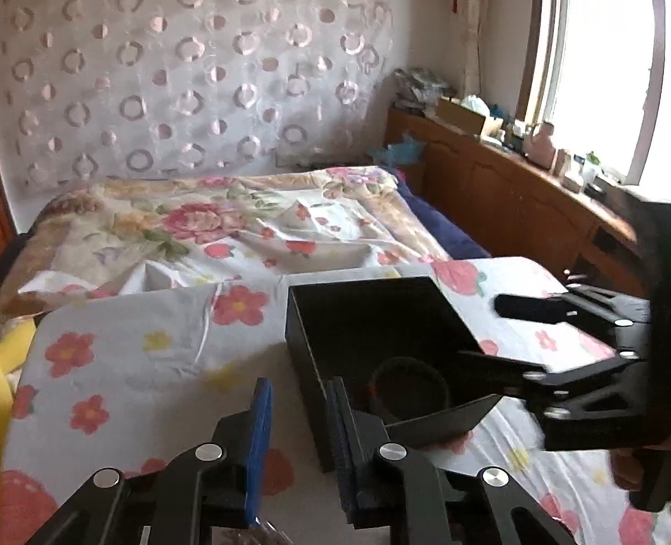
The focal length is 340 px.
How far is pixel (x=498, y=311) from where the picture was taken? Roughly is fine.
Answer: It's roughly 227 millimetres from the lens.
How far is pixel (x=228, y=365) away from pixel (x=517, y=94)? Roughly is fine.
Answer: ~2134 millimetres
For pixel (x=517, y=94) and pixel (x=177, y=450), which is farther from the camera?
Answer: Pixel (x=517, y=94) is more distant.
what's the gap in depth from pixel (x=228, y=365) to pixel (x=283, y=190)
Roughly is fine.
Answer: Roughly 945 millimetres farther from the camera.
